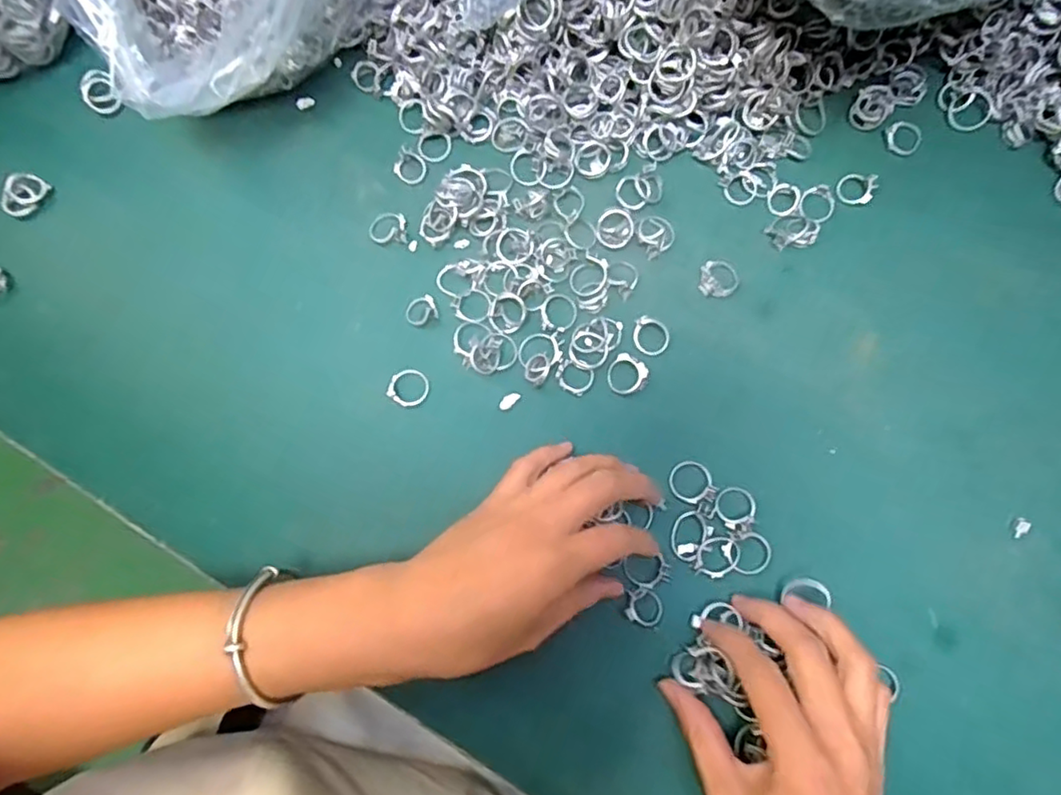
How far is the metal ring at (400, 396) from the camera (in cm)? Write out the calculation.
Edges: (386, 388), (430, 388)
Physical span ≈ 2.4 cm
Span in pixels = 430 − 386 = 44 px
Focal length ≈ 640 px
Distance = focal length × physical span ÷ span in pixels = 640 × 2.4 ÷ 44 = 34.9 cm
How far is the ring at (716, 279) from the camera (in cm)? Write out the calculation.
Edges: (698, 280), (739, 280)
Physical span ≈ 2.4 cm
Span in pixels = 739 − 698 = 41 px
Distance = focal length × physical span ÷ span in pixels = 640 × 2.4 ÷ 41 = 37.5 cm
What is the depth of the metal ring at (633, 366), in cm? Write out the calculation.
Edges: (637, 358), (615, 394)
Physical span ≈ 2.3 cm
Span in pixels = √((637 − 615)² + (394 − 358)²) = 42 px
Distance = focal length × physical span ÷ span in pixels = 640 × 2.3 ÷ 42 = 35.0 cm
